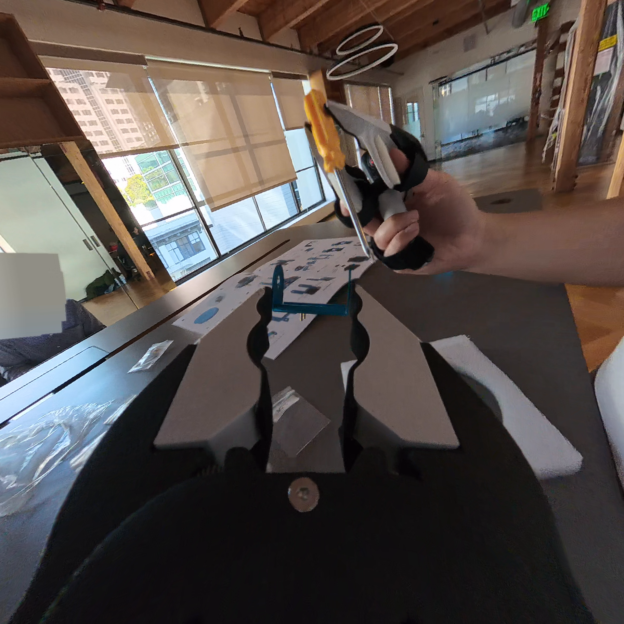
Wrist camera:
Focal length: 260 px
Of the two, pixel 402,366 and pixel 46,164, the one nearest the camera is pixel 402,366.
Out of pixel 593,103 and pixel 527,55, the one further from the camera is pixel 527,55.
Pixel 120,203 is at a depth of 8.3 feet.
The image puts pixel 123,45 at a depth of 9.1 feet.
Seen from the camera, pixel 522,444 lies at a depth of 0.5 feet.
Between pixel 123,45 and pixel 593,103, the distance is 20.6 feet.
